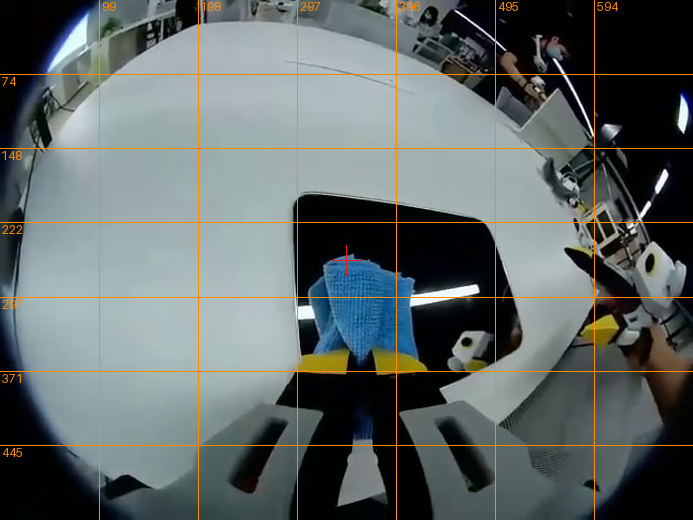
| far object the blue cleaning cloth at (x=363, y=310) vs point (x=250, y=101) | point (x=250, y=101) |
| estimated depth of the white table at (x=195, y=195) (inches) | 5.7 |
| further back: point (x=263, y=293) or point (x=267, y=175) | point (x=267, y=175) |
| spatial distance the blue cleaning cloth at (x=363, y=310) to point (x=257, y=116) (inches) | 9.7 |
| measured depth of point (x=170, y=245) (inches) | 4.8 |
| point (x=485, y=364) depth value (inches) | 6.6 |
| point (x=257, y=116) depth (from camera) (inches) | 8.5 |
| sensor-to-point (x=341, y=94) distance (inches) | 11.9 |
